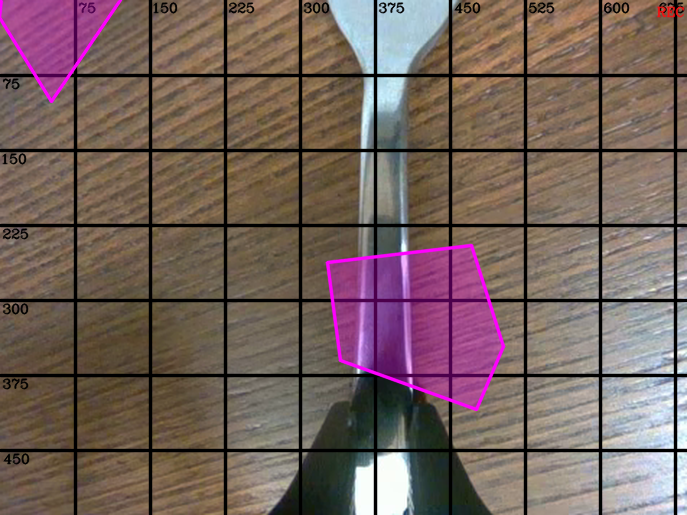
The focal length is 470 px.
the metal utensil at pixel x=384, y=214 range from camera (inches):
3
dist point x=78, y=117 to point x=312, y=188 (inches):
2
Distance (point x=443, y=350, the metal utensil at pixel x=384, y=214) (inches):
1
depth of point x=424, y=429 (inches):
3
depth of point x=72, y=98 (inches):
4
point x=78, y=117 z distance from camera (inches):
4
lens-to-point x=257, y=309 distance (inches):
4
